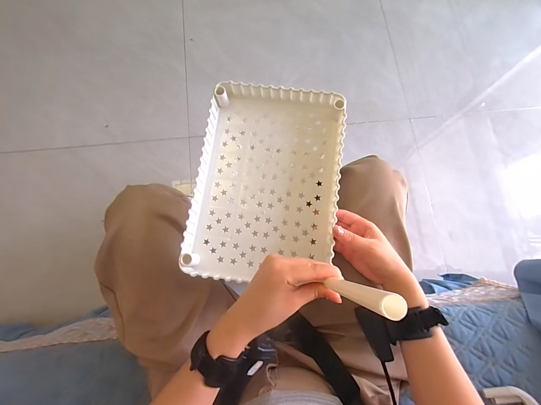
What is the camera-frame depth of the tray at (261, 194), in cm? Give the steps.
Edge pixels: (268, 85), (248, 282)
Real size across the line of sight ~ 28.5 cm
Size in pixels = sqrt((268 - 248)**2 + (282 - 85)**2) = 198 px
Focal length ~ 280 px
Depth = focal length * real size / size in pixels = 280 * 28.5 / 198 = 40.3 cm
